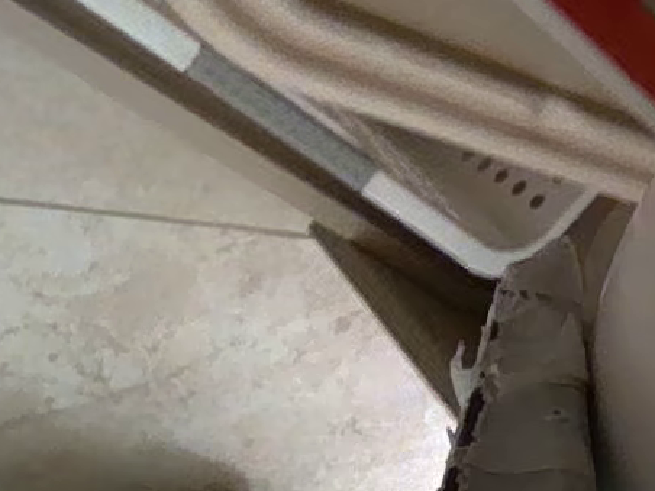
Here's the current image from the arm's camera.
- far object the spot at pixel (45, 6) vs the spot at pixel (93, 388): The spot at pixel (93, 388).
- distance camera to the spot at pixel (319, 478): 77 cm.
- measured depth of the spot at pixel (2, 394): 67 cm.
